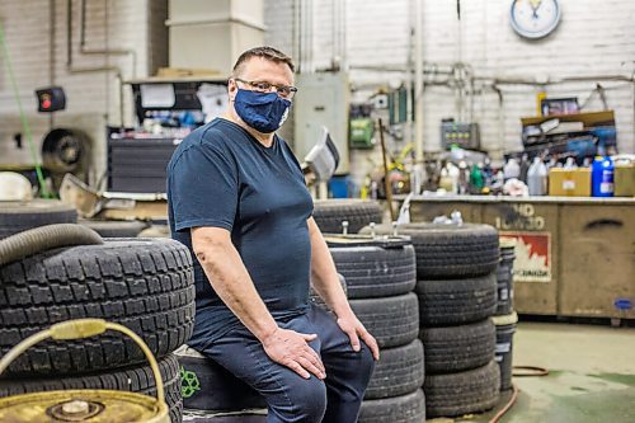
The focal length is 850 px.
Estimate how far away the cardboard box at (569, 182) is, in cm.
640.6
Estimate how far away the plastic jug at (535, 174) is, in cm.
662.9
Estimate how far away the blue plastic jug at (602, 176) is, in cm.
635.5
